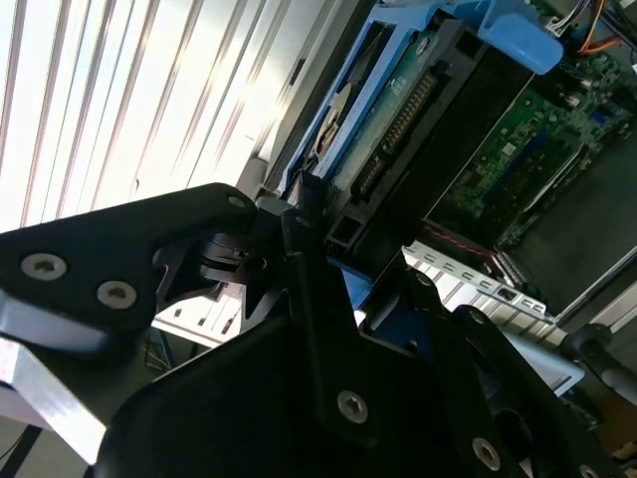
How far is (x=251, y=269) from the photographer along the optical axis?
4.49 inches

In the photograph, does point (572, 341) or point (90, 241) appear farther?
point (572, 341)

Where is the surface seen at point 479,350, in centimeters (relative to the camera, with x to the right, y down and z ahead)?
(4.6, 3.2, 11.0)

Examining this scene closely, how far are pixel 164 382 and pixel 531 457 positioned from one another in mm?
84

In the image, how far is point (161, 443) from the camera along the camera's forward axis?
0.055 m

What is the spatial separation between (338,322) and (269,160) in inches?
16.80

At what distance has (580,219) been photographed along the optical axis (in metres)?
0.457

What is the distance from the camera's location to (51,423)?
68mm

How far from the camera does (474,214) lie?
515 mm

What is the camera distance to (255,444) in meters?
0.061

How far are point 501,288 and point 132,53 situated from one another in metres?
0.461

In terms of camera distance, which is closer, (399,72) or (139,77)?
(399,72)

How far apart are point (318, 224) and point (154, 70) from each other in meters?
0.407

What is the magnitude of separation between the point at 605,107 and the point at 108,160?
1.952ft

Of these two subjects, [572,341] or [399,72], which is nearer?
[399,72]

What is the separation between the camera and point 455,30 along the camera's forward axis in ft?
0.338

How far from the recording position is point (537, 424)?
0.093 meters

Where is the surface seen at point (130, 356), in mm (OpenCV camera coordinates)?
(-33, 21, 69)

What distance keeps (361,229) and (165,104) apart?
413 mm

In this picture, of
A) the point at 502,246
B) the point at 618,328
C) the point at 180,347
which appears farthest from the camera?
the point at 180,347

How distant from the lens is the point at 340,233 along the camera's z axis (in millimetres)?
127

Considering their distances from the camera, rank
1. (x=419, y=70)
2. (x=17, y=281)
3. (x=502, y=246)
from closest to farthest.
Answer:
(x=17, y=281) < (x=419, y=70) < (x=502, y=246)

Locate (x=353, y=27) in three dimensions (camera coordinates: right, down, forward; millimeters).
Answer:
(39, -223, 420)
